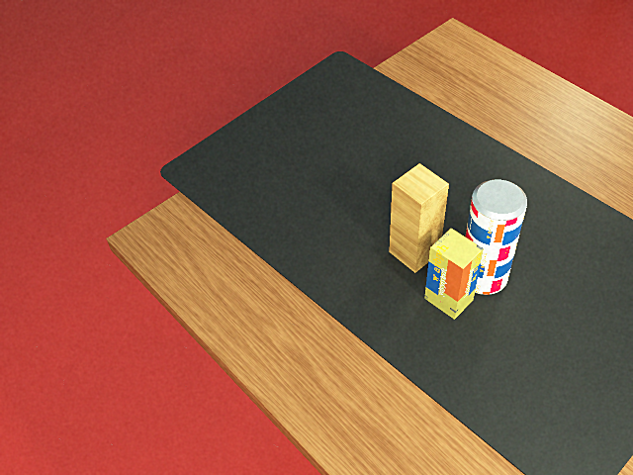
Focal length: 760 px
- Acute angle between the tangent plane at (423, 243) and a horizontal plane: 90°
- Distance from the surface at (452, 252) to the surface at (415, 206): 6 centimetres
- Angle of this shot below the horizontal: 51°
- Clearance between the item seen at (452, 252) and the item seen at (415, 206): 3 centimetres
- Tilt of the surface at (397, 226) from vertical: 0°
